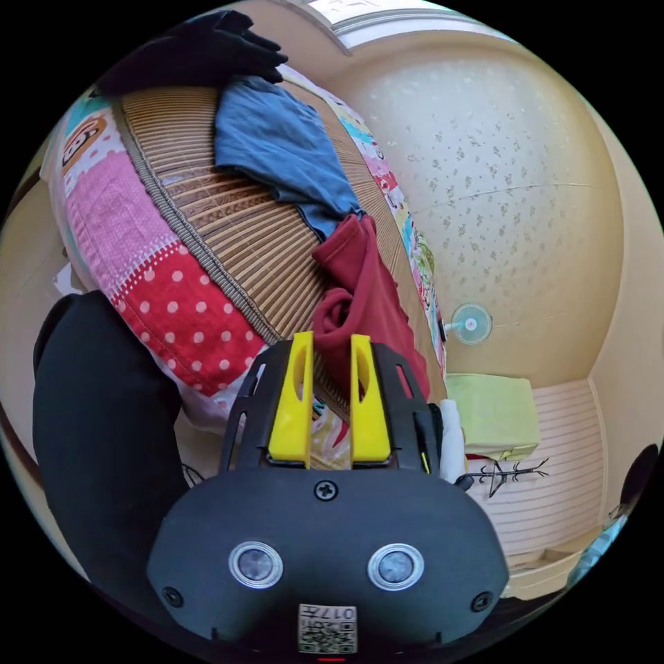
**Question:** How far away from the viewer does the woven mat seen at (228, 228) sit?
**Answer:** Around 13.0 centimetres

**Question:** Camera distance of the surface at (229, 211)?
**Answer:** Around 13.1 centimetres

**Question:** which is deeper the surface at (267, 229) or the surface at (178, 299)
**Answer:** The surface at (267, 229)

